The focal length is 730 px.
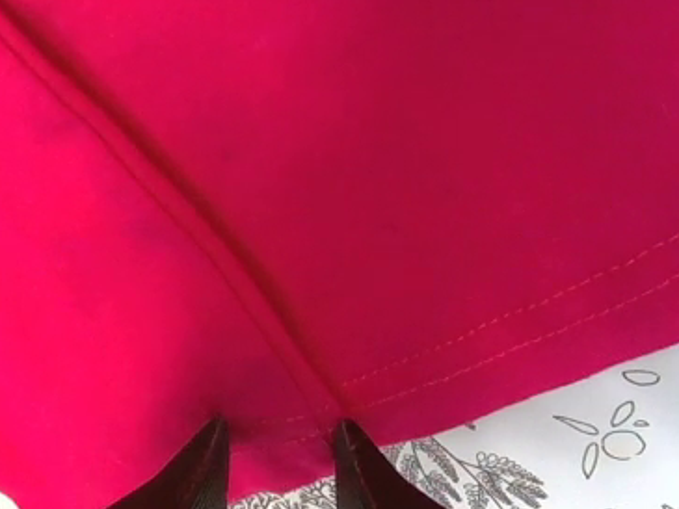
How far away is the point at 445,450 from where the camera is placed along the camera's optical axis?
15.2 centimetres

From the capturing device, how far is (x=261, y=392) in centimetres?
14.5

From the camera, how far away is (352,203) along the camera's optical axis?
122 mm

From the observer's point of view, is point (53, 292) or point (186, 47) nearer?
point (186, 47)

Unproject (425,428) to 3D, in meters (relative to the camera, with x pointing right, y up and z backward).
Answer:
(0.017, -0.035, -0.145)

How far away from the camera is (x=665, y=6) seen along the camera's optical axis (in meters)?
0.101

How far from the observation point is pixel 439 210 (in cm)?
12.1

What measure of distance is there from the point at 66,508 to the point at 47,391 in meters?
0.038

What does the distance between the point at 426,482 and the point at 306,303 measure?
0.177 ft

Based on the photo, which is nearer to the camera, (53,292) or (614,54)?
(614,54)

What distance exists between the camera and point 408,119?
0.372 ft

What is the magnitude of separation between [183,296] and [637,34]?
84mm

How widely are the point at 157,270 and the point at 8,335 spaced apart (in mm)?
40

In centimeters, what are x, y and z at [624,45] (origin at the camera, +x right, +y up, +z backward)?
(3.8, 2.8, -10.4)

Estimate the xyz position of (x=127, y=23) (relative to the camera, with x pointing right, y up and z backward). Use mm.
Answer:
(-32, 34, -111)

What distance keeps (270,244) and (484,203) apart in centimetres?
3.7

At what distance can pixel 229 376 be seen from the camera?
0.144m

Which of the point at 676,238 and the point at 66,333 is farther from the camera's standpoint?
the point at 66,333

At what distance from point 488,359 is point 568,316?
0.052ft

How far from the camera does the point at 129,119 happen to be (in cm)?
11.9

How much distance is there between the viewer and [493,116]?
0.112 metres
